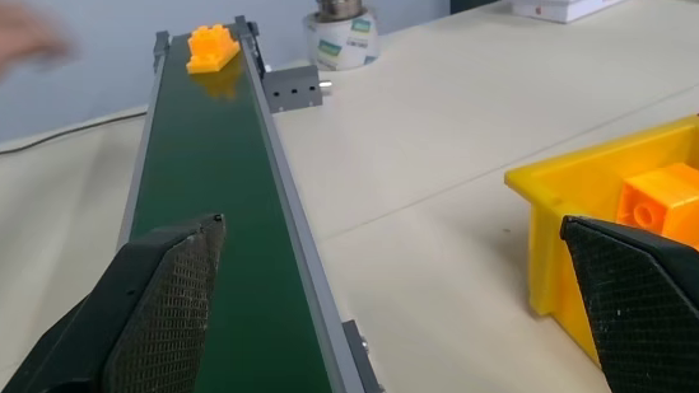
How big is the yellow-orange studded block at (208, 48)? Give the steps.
True size ≈ 4.9 cm
Edge pixels: (190, 48), (238, 48)
Size in the image = 238 − 190 = 48 px
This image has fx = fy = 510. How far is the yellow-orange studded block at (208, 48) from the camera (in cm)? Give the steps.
Depth = focal length × true size ÷ size in the image = 510 × 4.9 ÷ 48 = 52.1 cm
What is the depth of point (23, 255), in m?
0.377
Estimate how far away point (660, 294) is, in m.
0.072
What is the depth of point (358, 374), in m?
0.164
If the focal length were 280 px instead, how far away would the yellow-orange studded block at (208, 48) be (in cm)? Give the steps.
Depth = focal length × true size ÷ size in the image = 280 × 4.9 ÷ 48 = 28.6 cm
